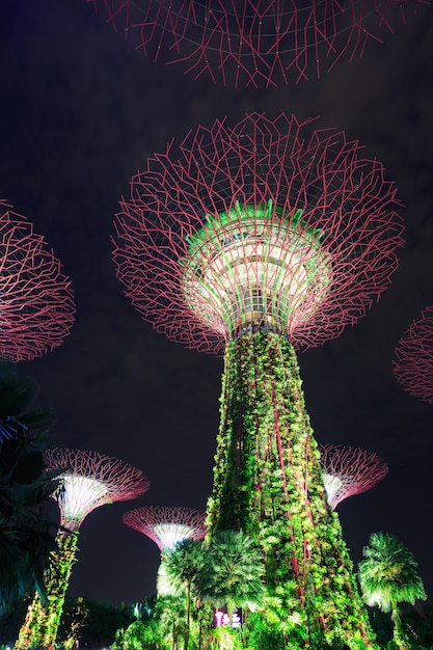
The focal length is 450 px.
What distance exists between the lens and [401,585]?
868 inches

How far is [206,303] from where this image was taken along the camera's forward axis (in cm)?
2316

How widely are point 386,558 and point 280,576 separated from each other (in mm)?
10701

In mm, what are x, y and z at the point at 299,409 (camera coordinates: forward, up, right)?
(19000, -3604, 3538)

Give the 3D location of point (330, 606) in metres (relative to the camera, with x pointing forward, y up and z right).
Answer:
(14.66, -9.27, 3.75)

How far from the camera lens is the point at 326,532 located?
16281mm

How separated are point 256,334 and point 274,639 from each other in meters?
11.7

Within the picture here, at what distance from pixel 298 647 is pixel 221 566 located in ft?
10.4

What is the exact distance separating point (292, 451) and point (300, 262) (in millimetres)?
8203

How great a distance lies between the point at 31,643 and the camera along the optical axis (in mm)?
25609

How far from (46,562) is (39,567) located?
12 centimetres

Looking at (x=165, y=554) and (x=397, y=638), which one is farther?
(x=397, y=638)

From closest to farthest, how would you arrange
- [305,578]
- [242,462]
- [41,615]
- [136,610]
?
[305,578]
[242,462]
[41,615]
[136,610]

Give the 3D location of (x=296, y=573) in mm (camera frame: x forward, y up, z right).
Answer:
(15000, -8362, 2688)

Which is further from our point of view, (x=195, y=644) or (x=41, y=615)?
(x=41, y=615)

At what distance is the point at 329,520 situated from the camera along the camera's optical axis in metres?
16.7

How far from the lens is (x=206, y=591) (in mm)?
14461

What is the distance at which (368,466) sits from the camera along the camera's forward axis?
33094 mm

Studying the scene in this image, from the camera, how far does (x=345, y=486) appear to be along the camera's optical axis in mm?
33531

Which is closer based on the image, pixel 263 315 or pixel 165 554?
pixel 165 554

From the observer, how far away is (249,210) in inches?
874

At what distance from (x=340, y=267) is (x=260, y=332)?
5.10 metres

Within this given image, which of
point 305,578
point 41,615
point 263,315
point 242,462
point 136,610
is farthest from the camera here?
point 136,610
